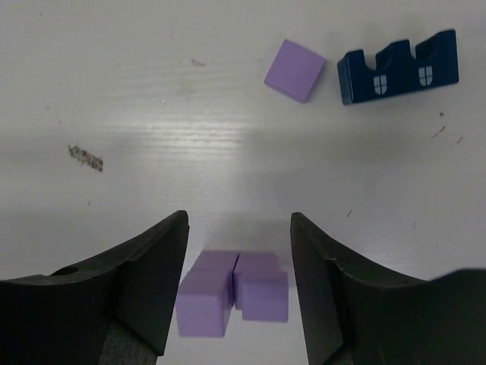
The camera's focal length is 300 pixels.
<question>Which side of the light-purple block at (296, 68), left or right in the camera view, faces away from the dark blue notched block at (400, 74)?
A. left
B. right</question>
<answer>A</answer>
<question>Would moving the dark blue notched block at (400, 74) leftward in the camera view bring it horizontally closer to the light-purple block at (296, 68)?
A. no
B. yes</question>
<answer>B</answer>
